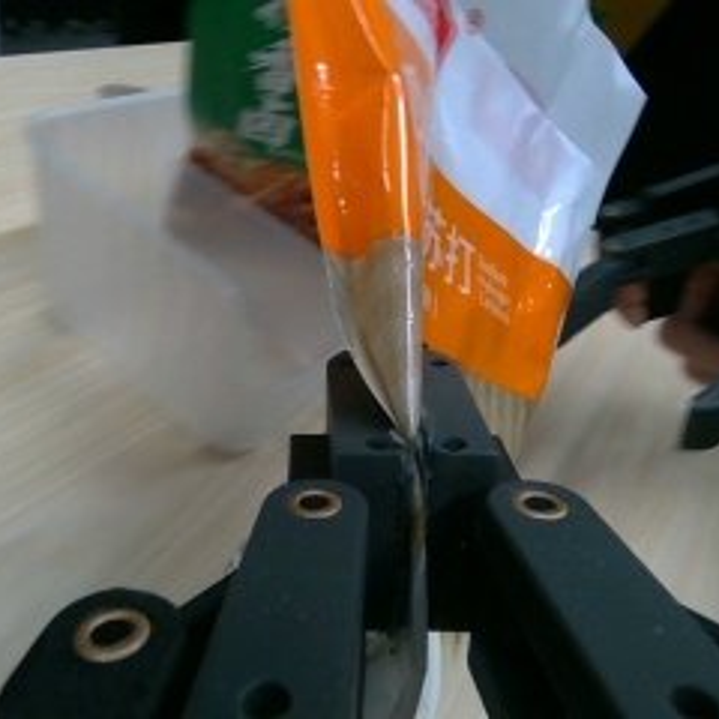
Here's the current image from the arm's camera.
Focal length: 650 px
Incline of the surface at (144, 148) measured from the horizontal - 89°
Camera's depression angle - 38°
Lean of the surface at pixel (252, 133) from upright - 18°
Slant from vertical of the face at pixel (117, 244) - 5°
